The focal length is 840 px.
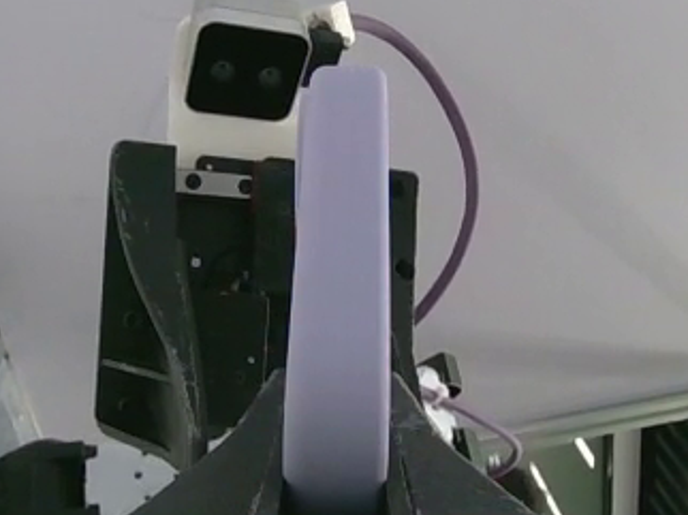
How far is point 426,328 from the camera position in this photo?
904 millimetres

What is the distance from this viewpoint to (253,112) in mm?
322

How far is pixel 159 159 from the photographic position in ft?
0.960

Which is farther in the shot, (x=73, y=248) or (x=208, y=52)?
(x=73, y=248)

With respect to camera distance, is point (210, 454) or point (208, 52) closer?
point (210, 454)

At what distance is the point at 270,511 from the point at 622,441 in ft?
11.532

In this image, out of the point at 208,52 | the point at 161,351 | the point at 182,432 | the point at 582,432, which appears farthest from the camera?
the point at 582,432

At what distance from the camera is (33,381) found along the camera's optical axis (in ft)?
2.998

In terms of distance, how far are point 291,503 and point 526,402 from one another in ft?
2.940

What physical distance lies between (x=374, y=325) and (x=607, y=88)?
0.772 metres

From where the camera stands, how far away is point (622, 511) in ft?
11.137

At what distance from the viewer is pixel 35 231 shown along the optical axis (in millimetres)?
842

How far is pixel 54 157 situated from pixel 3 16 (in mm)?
135

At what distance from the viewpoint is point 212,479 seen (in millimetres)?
92

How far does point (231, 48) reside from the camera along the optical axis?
0.305m

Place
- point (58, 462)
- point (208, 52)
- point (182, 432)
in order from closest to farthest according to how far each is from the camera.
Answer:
point (182, 432) → point (208, 52) → point (58, 462)

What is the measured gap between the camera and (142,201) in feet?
0.930

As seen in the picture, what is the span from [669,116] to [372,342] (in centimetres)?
80.8

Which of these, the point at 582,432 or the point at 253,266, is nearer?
the point at 253,266

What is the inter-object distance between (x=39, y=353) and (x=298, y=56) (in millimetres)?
687

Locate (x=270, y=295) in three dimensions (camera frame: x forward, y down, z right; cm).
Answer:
(31.8, 1.5, -2.8)

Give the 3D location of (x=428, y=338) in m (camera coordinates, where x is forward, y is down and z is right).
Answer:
(0.907, 0.088, 0.091)

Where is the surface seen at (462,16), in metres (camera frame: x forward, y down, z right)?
(0.774, -0.220, 0.108)
